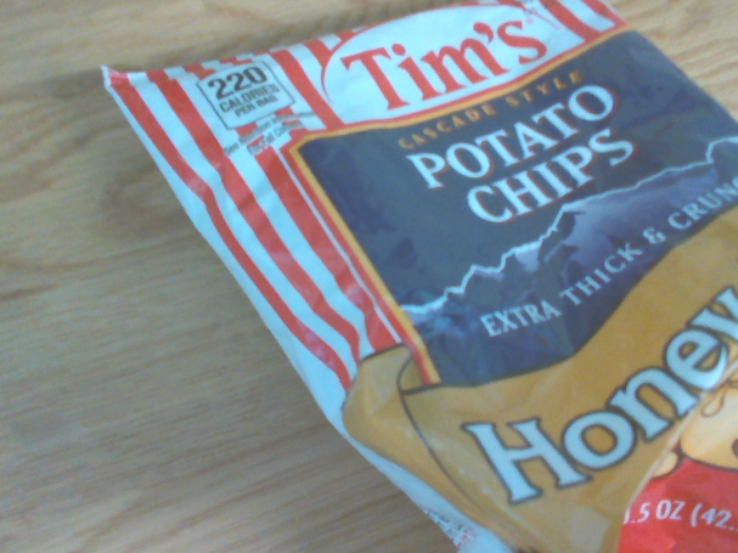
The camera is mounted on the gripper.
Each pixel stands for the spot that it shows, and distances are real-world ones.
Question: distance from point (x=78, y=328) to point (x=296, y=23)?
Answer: Approximately 97 millimeters.

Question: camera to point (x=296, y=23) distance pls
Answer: Approximately 197 millimeters.

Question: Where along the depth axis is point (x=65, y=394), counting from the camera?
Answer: Approximately 175 millimeters.

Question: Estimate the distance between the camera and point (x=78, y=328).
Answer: Approximately 178 millimeters.

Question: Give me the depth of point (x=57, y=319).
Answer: Approximately 177 millimeters.

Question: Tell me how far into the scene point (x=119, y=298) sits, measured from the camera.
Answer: Approximately 180 millimeters.

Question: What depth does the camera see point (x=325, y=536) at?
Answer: Approximately 184 millimeters.

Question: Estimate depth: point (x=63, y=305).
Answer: Approximately 177 millimeters.

